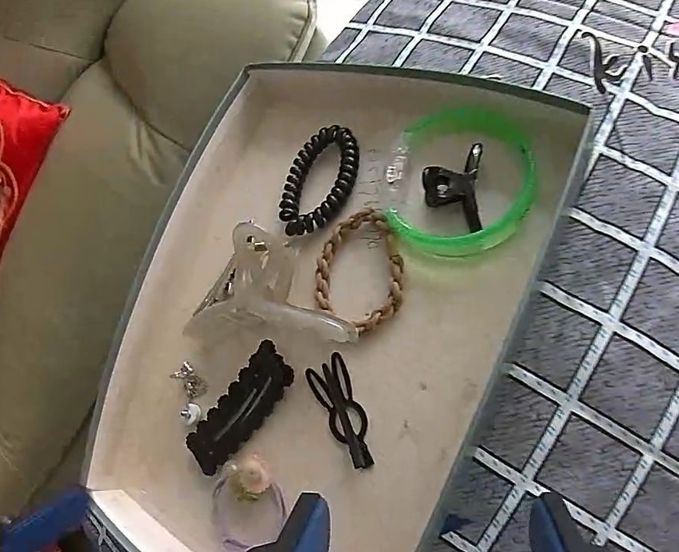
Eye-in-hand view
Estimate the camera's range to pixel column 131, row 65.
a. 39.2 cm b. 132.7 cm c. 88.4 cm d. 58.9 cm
d
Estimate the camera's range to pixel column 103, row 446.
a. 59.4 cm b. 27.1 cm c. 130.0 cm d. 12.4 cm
b
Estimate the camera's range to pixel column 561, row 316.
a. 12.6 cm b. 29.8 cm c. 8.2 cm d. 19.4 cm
d
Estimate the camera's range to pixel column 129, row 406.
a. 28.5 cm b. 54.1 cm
a
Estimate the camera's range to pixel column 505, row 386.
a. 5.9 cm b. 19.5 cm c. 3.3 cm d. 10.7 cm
b
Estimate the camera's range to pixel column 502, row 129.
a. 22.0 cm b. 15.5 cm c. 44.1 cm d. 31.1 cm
a
